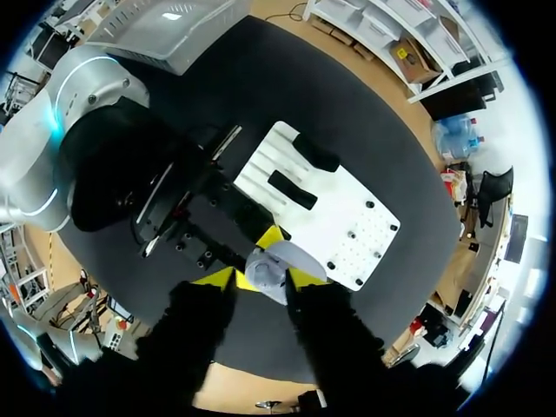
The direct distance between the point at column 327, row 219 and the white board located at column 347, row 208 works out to 0.038 m.
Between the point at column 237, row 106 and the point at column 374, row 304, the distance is 0.474 m.
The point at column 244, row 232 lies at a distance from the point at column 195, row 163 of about 0.056 m.
